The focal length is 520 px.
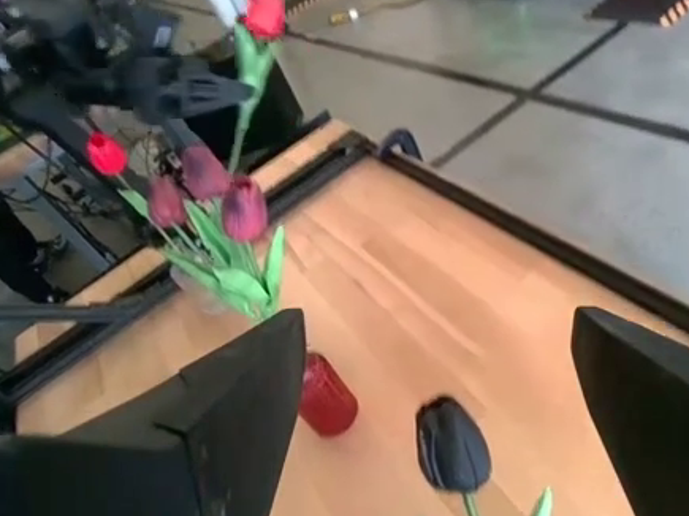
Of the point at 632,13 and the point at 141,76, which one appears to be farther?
the point at 632,13

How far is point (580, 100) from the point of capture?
215.7 centimetres

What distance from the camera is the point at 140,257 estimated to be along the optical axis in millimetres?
988

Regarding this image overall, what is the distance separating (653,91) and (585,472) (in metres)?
2.090

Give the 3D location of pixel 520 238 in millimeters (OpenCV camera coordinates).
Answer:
(232, -26, 655)

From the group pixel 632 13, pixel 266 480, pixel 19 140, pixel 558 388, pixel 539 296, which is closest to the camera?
pixel 266 480

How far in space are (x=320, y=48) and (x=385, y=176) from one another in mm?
3364

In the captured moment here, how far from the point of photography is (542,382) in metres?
0.512

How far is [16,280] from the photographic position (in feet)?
7.988

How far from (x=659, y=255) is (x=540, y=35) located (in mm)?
1730

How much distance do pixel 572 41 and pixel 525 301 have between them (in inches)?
96.24

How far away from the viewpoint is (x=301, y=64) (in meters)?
3.848

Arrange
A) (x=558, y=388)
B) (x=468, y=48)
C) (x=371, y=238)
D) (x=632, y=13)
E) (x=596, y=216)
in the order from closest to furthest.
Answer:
(x=558, y=388) < (x=371, y=238) < (x=596, y=216) < (x=632, y=13) < (x=468, y=48)

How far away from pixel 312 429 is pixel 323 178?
48.7 cm

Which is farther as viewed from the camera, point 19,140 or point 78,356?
point 19,140

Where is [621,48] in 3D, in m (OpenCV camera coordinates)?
(1.322, -1.001, 2.302)

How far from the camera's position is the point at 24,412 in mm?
836

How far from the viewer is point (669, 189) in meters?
1.627

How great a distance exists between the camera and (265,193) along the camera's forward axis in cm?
96.3

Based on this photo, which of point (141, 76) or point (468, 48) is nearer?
point (141, 76)

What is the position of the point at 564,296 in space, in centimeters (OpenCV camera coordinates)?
(25.3, 4.4, 56.8)

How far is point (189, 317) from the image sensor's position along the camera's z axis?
0.831 meters

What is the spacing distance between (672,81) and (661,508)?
2.456 metres
